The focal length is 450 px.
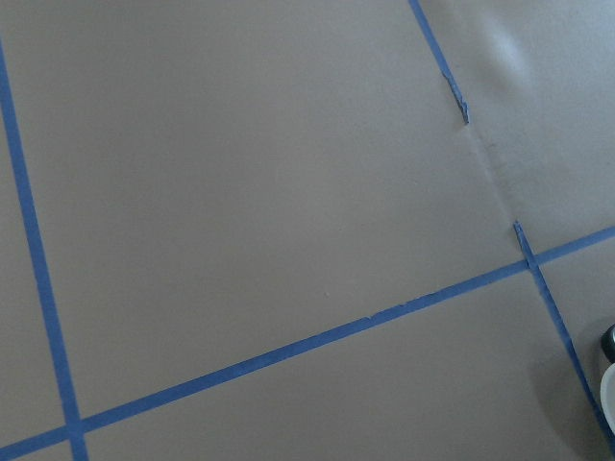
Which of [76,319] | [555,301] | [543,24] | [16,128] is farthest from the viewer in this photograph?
[543,24]

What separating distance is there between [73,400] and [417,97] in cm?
40.1

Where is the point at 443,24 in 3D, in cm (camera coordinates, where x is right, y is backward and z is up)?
(14.5, -47.6, 22.2)

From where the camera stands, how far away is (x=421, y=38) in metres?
0.466

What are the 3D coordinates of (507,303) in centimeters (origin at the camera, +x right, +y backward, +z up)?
(18.1, -40.4, -6.4)

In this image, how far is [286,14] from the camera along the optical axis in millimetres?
447

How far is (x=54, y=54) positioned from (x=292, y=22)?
22.2cm

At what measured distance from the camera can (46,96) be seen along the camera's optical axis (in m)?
0.384

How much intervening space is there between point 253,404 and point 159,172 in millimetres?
207

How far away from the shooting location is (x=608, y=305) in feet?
1.378

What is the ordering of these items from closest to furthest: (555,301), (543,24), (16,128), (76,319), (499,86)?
1. (76,319)
2. (16,128)
3. (555,301)
4. (499,86)
5. (543,24)

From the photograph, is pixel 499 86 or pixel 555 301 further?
pixel 499 86

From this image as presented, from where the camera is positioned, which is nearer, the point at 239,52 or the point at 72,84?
the point at 72,84

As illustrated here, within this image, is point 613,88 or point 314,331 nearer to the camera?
point 314,331

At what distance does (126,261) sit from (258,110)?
6.99 inches

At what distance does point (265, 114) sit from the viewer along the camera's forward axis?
1.358 ft

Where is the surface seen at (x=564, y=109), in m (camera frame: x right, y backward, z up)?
(0.273, -0.473, 0.131)

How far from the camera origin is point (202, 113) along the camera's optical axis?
0.404 meters

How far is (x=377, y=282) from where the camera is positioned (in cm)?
38.9

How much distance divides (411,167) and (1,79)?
0.372 meters

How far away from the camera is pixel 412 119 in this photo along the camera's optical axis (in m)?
0.439

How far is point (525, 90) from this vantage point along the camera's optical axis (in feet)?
1.545

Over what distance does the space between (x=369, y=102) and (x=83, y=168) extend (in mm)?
267
